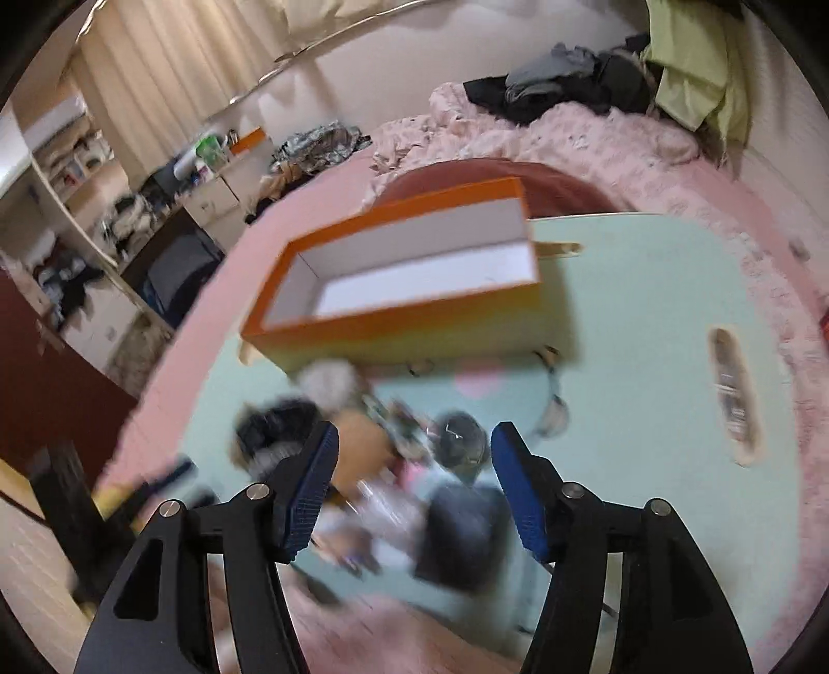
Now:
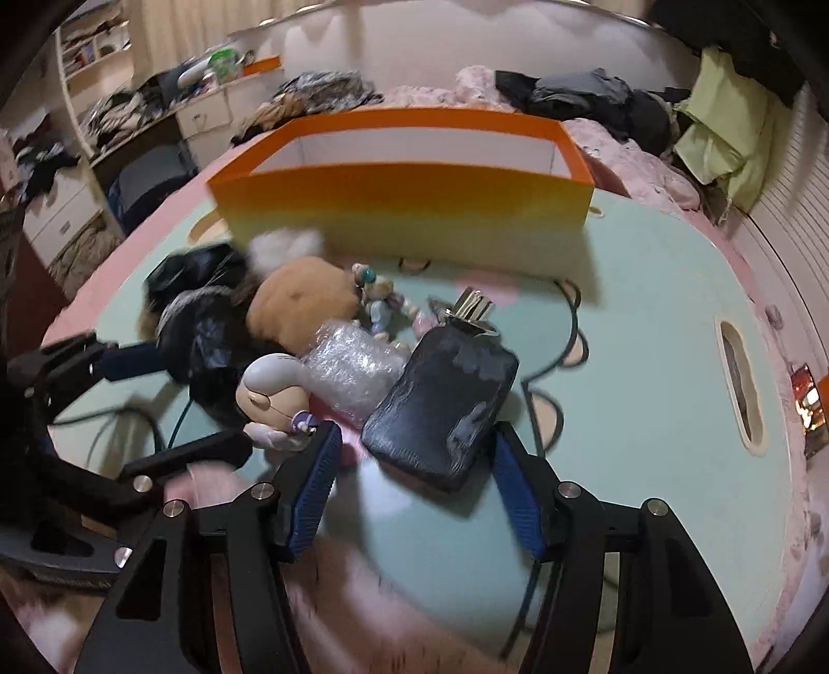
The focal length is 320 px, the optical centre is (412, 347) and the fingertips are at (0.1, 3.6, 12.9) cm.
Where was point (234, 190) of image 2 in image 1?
[267, 338]
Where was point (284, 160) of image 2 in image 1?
[297, 279]
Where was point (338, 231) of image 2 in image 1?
[357, 352]
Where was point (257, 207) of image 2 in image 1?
[290, 346]
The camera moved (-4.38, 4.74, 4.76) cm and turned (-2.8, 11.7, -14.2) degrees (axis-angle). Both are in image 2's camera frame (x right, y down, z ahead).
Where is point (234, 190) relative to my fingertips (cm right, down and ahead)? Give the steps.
In image 1: (267, 338)
Lens distortion: too large to triangulate
Estimated depth ≈ 16.5 cm
Right of the camera ≈ -11.5 cm
Down from the camera ≈ -10.2 cm
From the fingertips = (right, down, depth) - fingertips = (-11.5, -10.2, 16.5) - (0.1, 3.6, 12.9) = (-11.6, -13.8, 3.6) cm
Would the fingertips close on that exact spot? no
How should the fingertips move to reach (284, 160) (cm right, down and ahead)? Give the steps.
In image 1: (297, 279)
Lens distortion: too large to triangulate
Estimated depth ≈ 23.8 cm
Right of the camera ≈ -11.6 cm
Down from the camera ≈ -17.1 cm
From the fingertips = (right, down, depth) - fingertips = (-11.6, -17.1, 23.8) - (0.1, 3.6, 12.9) = (-11.7, -20.7, 10.9) cm
Would the fingertips close on that exact spot? no
